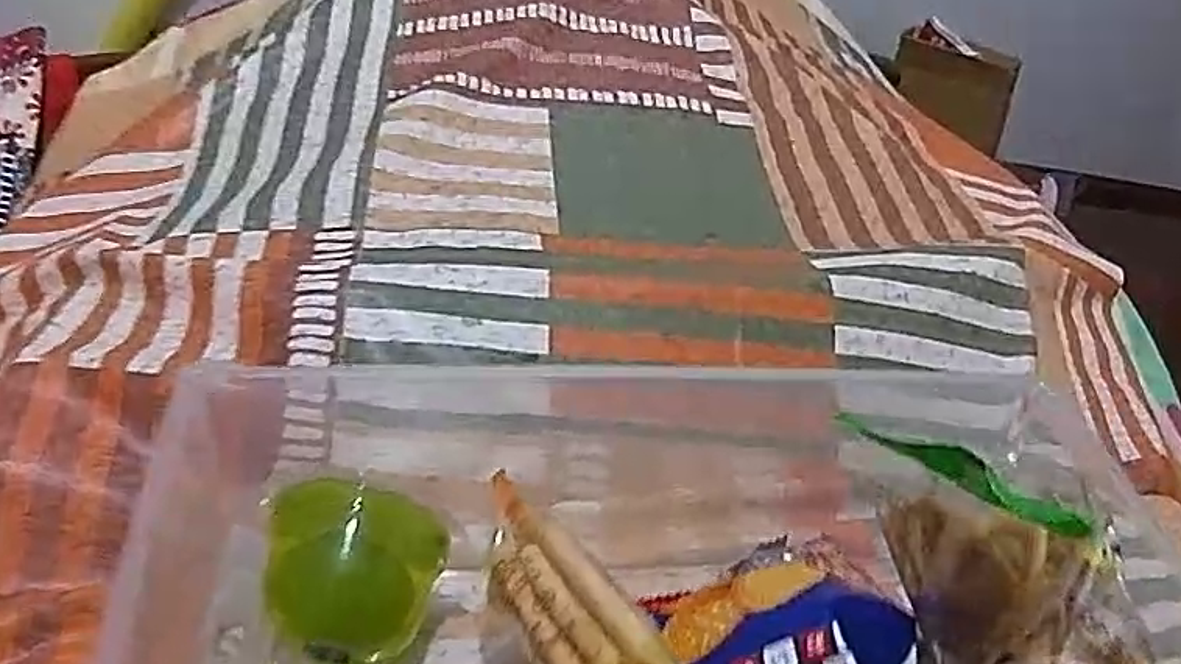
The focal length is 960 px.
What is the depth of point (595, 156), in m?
0.444
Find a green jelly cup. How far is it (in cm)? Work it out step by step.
Pixel: (354, 569)
Opposite edges: (262, 573), (435, 591)
Size in pixels = √((435 − 262)² + (591 − 573)²) = 174 px
Real size ≈ 4.5 cm
Depth = focal length × real size ÷ size in pixels = 960 × 4.5 ÷ 174 = 24.8 cm
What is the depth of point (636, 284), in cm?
37.6
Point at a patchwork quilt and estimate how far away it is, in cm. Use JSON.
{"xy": [553, 195], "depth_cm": 42.4}
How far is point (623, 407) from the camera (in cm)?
25.9
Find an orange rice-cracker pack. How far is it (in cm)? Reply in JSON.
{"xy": [600, 663], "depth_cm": 18.1}
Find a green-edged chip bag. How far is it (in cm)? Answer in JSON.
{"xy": [997, 600], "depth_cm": 20.0}
